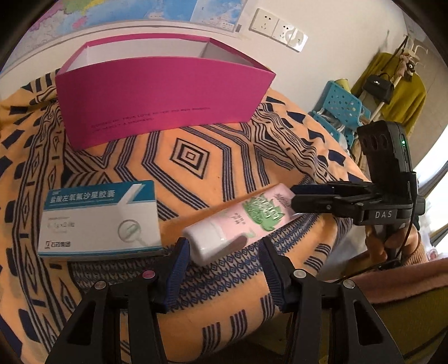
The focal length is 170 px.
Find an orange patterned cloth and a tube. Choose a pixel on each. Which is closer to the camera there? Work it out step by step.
Orange patterned cloth: at (196, 156), depth ≈ 20.2 cm
Tube: at (238, 221), depth ≈ 13.6 cm
Comparison: 13.6 < 20.2
Closer to the camera: tube
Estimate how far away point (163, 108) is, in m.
0.18
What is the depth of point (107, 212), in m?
0.11
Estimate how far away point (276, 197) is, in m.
0.18
